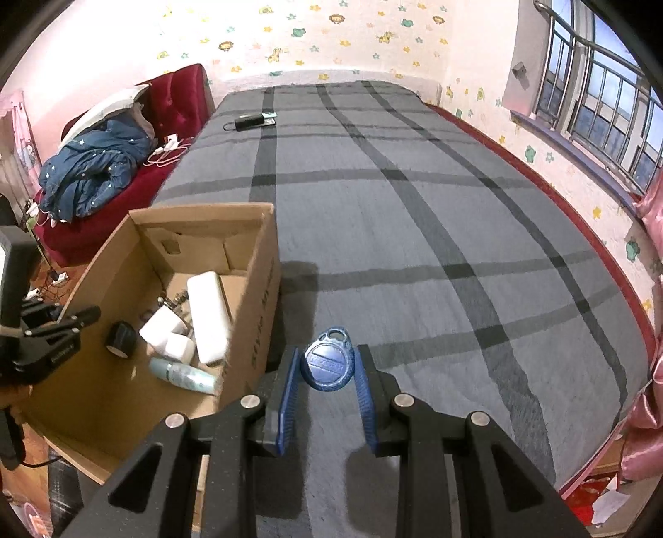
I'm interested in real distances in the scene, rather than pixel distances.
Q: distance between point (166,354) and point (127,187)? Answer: 1.23 m
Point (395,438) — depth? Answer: 0.07 m
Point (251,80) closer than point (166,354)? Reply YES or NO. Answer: NO
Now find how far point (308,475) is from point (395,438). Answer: 0.19 m
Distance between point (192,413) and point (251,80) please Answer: 1.79 m
